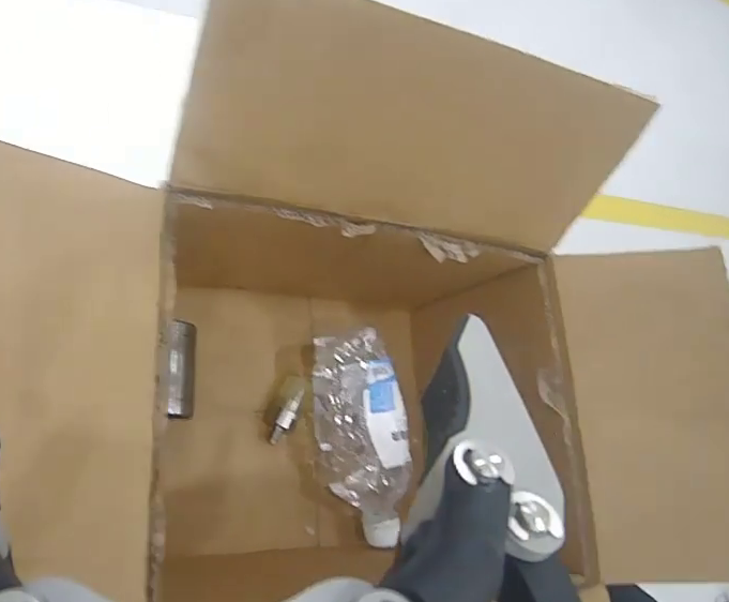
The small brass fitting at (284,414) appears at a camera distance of 43.7 centimetres.
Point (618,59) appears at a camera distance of 245.0 centimetres.
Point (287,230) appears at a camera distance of 33.9 centimetres.
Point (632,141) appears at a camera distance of 39.2 centimetres.
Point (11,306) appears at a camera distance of 19.5 centimetres.
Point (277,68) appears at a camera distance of 25.5 centimetres.
